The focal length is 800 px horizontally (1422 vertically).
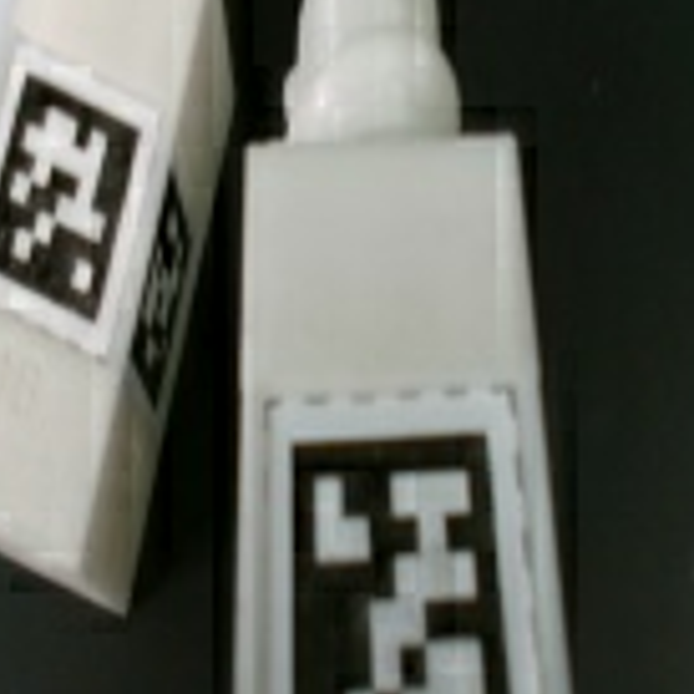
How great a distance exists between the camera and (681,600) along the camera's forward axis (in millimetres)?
146

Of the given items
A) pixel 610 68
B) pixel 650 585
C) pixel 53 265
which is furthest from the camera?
pixel 610 68

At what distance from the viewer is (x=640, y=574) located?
0.482 feet

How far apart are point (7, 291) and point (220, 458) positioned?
0.04m

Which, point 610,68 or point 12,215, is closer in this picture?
point 12,215

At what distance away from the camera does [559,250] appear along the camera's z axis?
0.16 metres

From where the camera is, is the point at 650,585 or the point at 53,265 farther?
the point at 650,585

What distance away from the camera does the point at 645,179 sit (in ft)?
0.54

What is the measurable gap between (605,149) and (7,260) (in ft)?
0.37

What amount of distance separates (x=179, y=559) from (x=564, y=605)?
0.232 feet

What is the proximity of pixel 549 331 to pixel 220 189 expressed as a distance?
6.7 centimetres

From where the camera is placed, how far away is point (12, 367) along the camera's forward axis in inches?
4.74

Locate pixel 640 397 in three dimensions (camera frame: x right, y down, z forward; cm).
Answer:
(5.6, 0.6, 15.4)

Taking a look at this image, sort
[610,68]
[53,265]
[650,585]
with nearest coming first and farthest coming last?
[53,265] < [650,585] < [610,68]

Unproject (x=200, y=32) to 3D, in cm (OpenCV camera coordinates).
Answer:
(-2.4, -2.9, 13.5)

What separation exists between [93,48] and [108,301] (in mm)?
26

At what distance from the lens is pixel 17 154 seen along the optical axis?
12.8cm

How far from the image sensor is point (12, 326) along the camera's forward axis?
0.12 m

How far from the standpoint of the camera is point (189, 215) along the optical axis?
0.14 metres

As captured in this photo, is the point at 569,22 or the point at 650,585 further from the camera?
the point at 569,22

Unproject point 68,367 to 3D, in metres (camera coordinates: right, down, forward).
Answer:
(-0.042, 0.002, 0.121)

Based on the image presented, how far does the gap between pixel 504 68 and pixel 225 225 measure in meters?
0.06

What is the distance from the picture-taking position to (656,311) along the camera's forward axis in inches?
6.20
